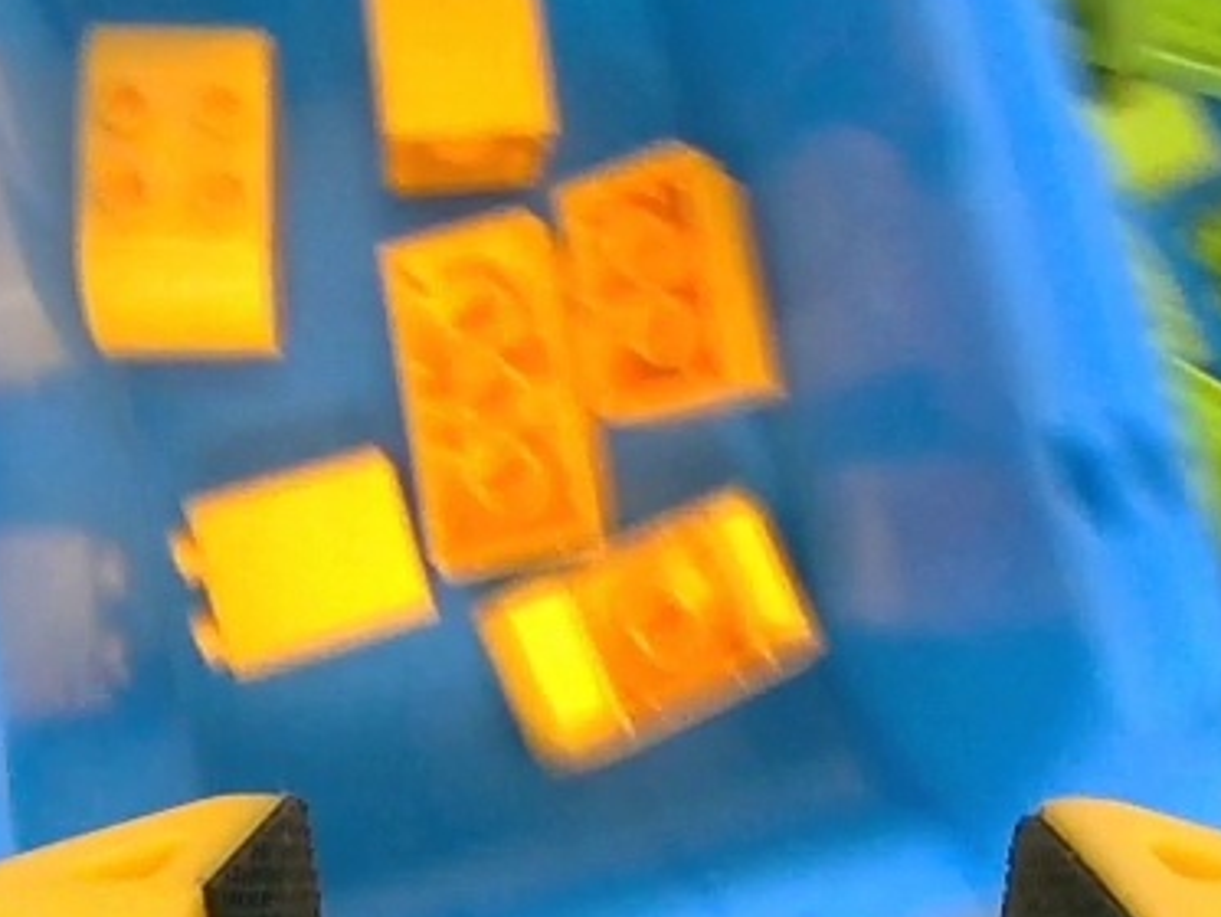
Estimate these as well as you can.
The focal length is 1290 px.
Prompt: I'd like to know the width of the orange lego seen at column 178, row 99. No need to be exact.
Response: 3 cm

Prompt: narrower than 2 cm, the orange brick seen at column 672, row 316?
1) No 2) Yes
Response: 1

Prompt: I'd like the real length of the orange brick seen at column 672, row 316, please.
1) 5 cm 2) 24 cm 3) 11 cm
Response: 1

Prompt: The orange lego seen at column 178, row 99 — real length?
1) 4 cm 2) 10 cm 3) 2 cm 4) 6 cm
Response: 4

